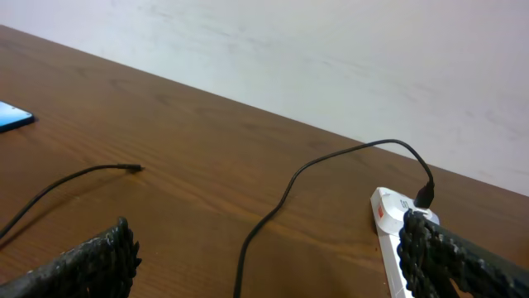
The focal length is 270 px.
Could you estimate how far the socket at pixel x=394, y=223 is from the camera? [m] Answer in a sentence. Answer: From the look of it, the socket at pixel x=394, y=223 is 0.324 m from the camera.
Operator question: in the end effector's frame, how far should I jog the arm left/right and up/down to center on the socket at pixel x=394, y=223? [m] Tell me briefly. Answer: It's 0.160 m right and 0.147 m down.
